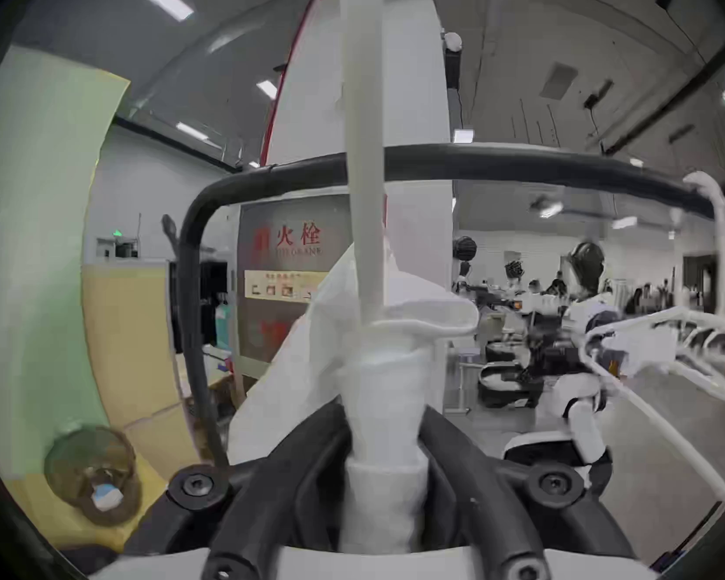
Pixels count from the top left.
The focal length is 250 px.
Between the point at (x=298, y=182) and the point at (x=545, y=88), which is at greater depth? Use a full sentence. Between the point at (x=545, y=88) and the point at (x=298, y=182), the one that lies farther from the camera is the point at (x=545, y=88).
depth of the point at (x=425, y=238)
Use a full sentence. The z-distance from the camera to the point at (x=425, y=238) is 102.4 cm.
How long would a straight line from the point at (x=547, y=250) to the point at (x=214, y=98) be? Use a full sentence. Between the point at (x=547, y=250) and the point at (x=214, y=98), the distance is 821.1 cm.
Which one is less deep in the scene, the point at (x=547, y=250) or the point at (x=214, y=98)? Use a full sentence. Comparing the point at (x=547, y=250) and the point at (x=214, y=98), the smaller distance from the camera belongs to the point at (x=214, y=98).
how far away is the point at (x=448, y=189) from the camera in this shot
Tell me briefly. The depth at the point at (x=448, y=189) is 98.1 cm.
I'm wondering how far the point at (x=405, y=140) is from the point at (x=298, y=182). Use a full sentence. The Euclidean distance from the point at (x=298, y=182) to the point at (x=405, y=140) measures 108.7 cm.
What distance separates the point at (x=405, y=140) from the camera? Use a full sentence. In this image, the depth of the point at (x=405, y=140) is roughly 101.1 cm.
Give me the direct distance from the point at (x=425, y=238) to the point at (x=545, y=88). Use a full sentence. The point at (x=545, y=88) lies at a distance from the point at (x=425, y=238) of about 474.0 cm.
